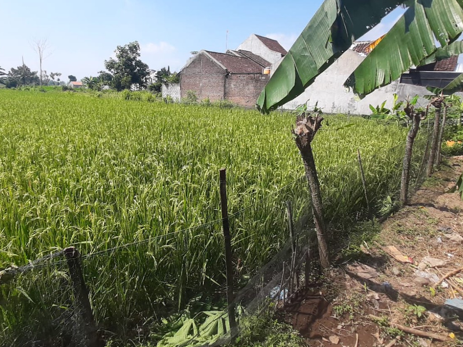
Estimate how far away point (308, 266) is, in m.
2.648
